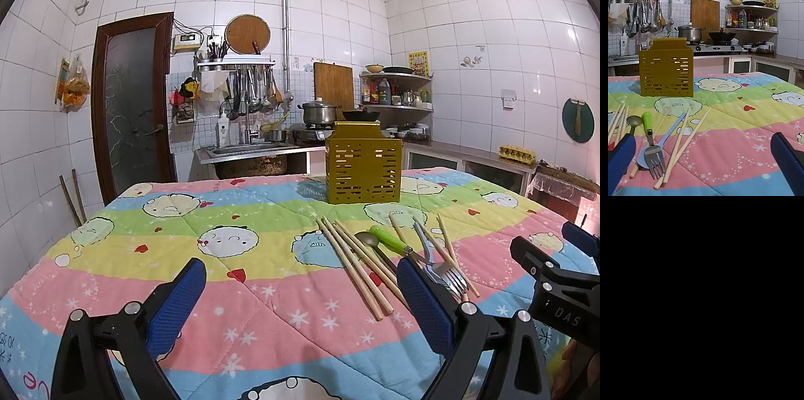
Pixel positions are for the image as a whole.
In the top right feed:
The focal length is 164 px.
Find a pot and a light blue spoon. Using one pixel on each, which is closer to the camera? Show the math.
Pot: at (690, 32), depth: about 155.3 cm
Light blue spoon: at (666, 137), depth: about 25.3 cm
Comparison: 25.3 < 155.3
Answer: light blue spoon
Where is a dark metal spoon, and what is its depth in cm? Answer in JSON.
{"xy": [634, 122], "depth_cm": 29.8}
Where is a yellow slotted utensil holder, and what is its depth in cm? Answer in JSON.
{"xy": [666, 73], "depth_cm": 43.7}
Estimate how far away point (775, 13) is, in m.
1.976
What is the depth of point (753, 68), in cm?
178.7
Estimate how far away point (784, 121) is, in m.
0.298
